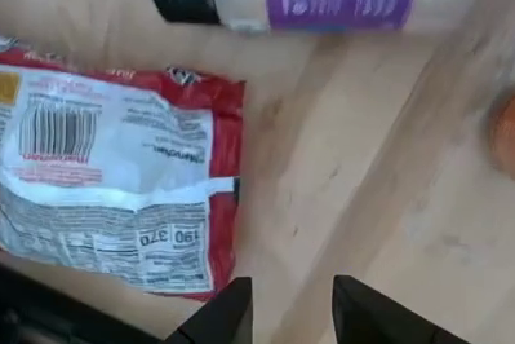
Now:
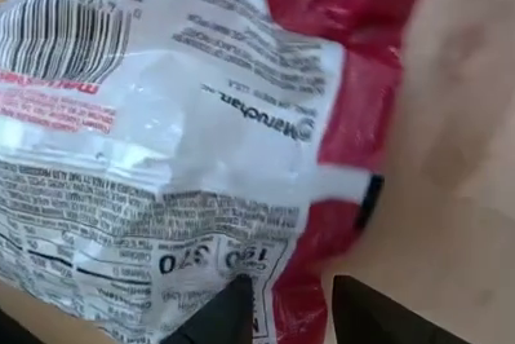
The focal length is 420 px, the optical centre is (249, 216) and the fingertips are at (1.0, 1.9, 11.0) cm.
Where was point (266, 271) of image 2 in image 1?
[199, 238]
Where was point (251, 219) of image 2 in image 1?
[183, 212]
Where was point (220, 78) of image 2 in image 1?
[151, 137]
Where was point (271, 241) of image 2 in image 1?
[196, 221]
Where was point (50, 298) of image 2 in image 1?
[79, 265]
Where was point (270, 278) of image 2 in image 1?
[202, 241]
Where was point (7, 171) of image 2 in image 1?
[49, 209]
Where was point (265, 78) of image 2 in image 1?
[175, 133]
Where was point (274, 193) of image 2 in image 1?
[190, 195]
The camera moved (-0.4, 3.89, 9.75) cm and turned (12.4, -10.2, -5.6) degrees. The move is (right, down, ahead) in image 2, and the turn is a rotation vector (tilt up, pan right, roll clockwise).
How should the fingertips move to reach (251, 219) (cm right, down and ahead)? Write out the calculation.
Match in image 1: (183, 212)
Lens distortion: small
Corrected for the turn = (183, 212) rotated by (-12.4, 10.2, 5.6) degrees = (254, 301)
Shift in y = 301 − 219 = 82 px
Pixels from centre = 301 − 216 = 85 px
Depth = (focal length × move down − pixels from centre × move ahead) ÷ shift = (420 × 3.89 − 85 × 9.75) ÷ 82 = (1633.8 − 828.75) ÷ 82 = 805.05 ÷ 82 = 9.8 cm
Right of the camera = (x − centre x) × depth ÷ focal length = (251 − 249) × 9.8 ÷ 420 = 0.0 cm
Down from the camera = (y − centre y) × depth ÷ focal length = (219 − 216) × 9.8 ÷ 420 = 0.1 cm
Offset = (right, down, depth) − fingertips = (0.0, 0.1, 9.8) − (1.0, 1.9, 11.0) = (-1.0, -1.8, -1.2) cm
Between the fingers? no
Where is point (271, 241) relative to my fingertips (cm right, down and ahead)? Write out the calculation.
Match in image 1: (196, 221)
Lens distortion: small
Corrected for the turn = (196, 221) rotated by (-12.4, 10.2, 5.6) degrees = (266, 312)
Shift in y = 312 − 241 = 71 px
Pixels from centre = 312 − 216 = 96 px
Depth = (focal length × move down − pixels from centre × move ahead) ÷ shift = (420 × 3.89 − 96 × 9.75) ÷ 71 = (1633.8 − 936) ÷ 71 = 697.8 ÷ 71 = 9.8 cm
Right of the camera = (x − centre x) × depth ÷ focal length = (271 − 249) × 9.8 ÷ 420 = 0.5 cm
Down from the camera = (y − centre y) × depth ÷ focal length = (241 − 216) × 9.8 ÷ 420 = 0.6 cm
Offset = (right, down, depth) − fingertips = (0.5, 0.6, 9.8) − (1.0, 1.9, 11.0) = (-0.5, -1.3, -1.2) cm
Between the fingers? maybe
